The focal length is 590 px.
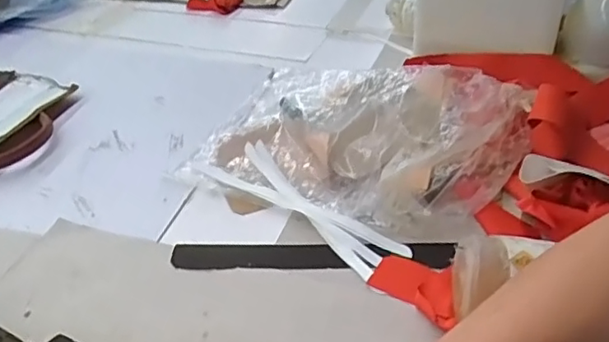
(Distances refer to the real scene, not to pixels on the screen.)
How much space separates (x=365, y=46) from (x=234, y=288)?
0.462 m

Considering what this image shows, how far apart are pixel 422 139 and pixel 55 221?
13.44 inches

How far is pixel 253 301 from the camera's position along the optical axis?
451 millimetres

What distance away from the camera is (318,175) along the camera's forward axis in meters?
0.569

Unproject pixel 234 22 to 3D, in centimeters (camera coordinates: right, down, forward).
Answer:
(-11.4, -24.3, 96.0)

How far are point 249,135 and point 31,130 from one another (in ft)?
0.806

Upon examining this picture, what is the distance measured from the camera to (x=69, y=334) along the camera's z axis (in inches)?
17.09

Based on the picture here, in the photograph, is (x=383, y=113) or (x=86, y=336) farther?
(x=383, y=113)

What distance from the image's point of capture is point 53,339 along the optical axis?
0.419 metres

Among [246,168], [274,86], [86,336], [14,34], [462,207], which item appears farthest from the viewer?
[14,34]

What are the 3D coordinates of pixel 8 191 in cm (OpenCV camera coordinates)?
(-29.3, 2.1, 58.5)

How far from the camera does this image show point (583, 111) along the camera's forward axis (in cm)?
59.7

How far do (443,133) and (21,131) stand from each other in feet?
1.494

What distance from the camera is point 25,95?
0.720 metres

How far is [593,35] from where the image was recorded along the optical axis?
66.3cm

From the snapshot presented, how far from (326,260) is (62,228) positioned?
0.245 meters

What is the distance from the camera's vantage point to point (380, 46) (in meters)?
0.809

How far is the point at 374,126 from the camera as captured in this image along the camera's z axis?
1.826ft

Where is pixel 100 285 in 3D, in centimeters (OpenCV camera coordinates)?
(-16.4, 9.3, 47.5)

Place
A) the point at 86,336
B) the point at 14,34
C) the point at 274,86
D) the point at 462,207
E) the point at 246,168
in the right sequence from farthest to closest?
the point at 14,34 > the point at 274,86 > the point at 246,168 > the point at 462,207 > the point at 86,336

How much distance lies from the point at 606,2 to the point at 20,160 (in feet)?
2.119

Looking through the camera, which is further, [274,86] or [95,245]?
[274,86]

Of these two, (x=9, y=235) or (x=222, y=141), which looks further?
(x=222, y=141)
